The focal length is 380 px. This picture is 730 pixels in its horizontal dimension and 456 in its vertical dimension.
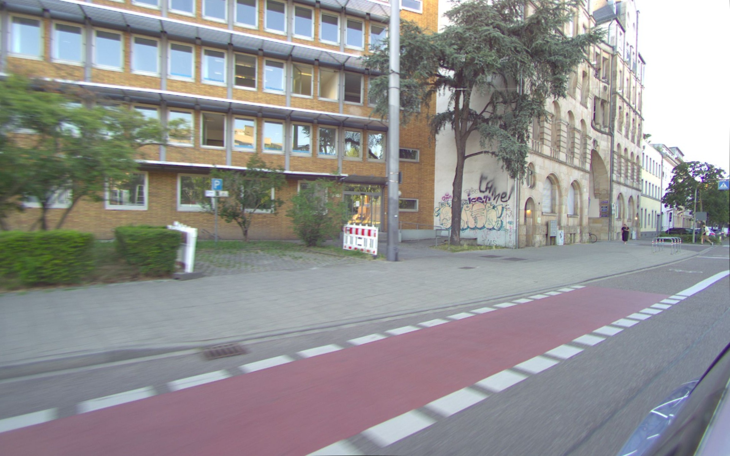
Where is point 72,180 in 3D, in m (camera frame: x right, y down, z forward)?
(-6.96, -1.00, 9.12)

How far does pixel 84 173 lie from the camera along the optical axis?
909cm

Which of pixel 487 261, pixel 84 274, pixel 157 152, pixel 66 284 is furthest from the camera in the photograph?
pixel 157 152

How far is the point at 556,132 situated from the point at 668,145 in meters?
47.5

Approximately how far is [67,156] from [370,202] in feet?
51.1

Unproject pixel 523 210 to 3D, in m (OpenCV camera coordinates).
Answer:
(9.12, -0.71, 21.09)

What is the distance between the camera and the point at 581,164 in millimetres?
27770

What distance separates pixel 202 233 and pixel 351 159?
8.90 metres

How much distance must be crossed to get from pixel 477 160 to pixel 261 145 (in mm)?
13386

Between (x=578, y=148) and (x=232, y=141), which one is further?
(x=578, y=148)

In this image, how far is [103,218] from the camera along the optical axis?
1743 cm

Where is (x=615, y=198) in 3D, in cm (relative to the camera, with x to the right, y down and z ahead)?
(2384, -225, 3519)

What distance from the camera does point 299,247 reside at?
1591 cm

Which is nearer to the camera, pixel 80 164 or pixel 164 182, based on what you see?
pixel 80 164

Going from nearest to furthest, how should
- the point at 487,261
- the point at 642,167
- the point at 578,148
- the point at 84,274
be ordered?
1. the point at 84,274
2. the point at 487,261
3. the point at 578,148
4. the point at 642,167

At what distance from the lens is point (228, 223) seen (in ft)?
63.8

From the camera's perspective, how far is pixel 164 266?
8.37 metres

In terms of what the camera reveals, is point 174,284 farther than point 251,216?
No

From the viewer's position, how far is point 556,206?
83.6 ft

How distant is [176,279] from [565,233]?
2453 centimetres

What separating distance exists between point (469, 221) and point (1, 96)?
823 inches

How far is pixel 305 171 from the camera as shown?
1917cm

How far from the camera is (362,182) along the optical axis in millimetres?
22053
